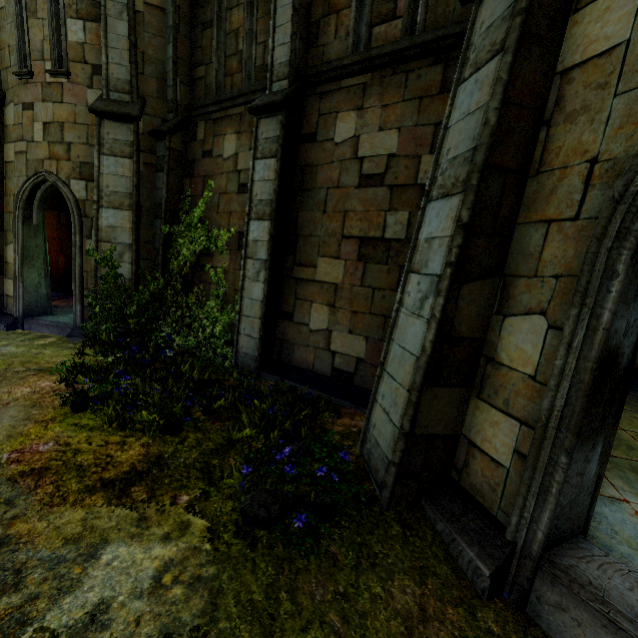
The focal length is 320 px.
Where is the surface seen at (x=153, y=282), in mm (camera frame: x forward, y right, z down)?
(7534, -3887, -854)

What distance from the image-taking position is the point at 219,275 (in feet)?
24.8

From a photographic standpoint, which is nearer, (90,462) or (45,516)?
(45,516)

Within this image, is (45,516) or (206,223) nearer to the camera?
(45,516)

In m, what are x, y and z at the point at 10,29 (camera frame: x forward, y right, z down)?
(7.71, -7.43, -6.98)

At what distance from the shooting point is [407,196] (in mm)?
5191

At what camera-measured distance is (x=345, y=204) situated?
581 cm

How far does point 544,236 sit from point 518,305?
634 millimetres

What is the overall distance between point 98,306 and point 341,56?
716 cm

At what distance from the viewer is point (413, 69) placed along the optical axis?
5095mm

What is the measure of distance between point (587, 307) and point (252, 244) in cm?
537

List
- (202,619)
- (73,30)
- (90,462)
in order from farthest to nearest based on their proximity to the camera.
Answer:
(73,30), (90,462), (202,619)

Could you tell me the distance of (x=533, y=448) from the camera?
8.62 ft

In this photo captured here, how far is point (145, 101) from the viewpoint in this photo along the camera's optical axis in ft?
25.7

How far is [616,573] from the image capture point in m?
2.57

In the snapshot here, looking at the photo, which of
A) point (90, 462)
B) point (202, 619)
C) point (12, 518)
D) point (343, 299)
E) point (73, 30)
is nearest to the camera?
point (202, 619)

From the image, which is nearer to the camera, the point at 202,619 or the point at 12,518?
the point at 202,619

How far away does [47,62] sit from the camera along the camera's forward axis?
24.8ft

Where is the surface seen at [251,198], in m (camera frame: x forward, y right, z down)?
(6.34, -1.33, -2.38)

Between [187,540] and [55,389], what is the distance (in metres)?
4.05

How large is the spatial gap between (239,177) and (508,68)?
5.81 meters

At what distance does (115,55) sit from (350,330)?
26.9ft

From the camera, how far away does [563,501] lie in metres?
2.64
